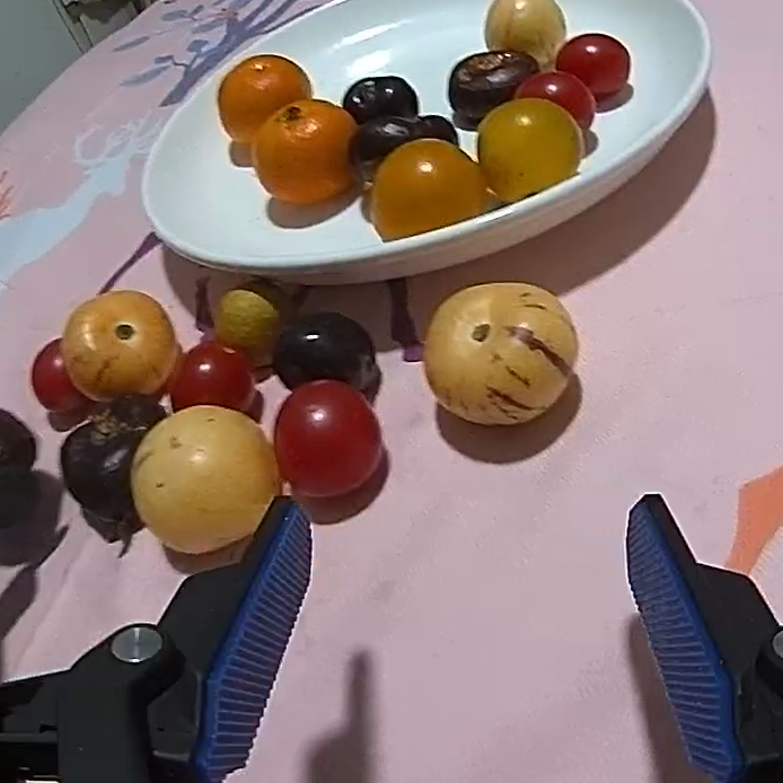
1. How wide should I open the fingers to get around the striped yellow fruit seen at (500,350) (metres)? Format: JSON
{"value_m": 0.040}
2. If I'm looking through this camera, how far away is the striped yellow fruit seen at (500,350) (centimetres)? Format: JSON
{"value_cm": 17.2}
